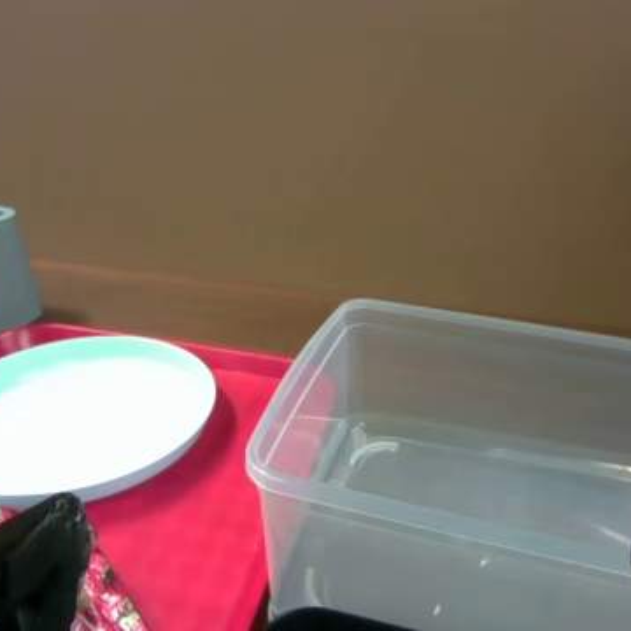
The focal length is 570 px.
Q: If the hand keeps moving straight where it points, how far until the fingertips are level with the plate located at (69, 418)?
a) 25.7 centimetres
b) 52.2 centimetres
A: a
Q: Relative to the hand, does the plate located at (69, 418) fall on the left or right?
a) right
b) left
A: b
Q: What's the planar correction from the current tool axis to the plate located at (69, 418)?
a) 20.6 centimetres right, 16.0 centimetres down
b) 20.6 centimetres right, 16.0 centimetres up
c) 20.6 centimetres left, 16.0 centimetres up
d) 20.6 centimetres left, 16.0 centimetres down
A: d
